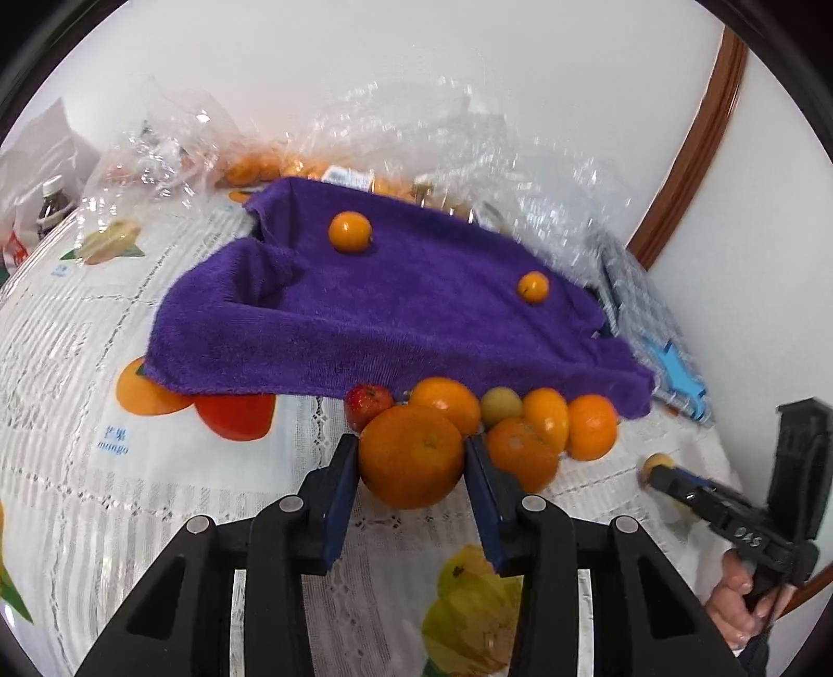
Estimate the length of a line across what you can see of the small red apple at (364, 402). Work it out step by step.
Actual span ~ 2.2 cm
Opposite edges: (346, 418), (384, 387)
Span in the image = sqrt((384 - 346)**2 + (418 - 387)**2) = 49 px
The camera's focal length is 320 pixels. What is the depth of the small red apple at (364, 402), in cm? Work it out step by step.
Distance = focal length * actual span / span in the image = 320 * 2.2 / 49 = 14.4 cm
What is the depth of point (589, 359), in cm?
27.4
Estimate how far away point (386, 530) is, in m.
0.12
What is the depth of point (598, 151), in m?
0.43
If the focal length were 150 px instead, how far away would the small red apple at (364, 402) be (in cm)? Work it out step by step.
Distance = focal length * actual span / span in the image = 150 * 2.2 / 49 = 6.7 cm
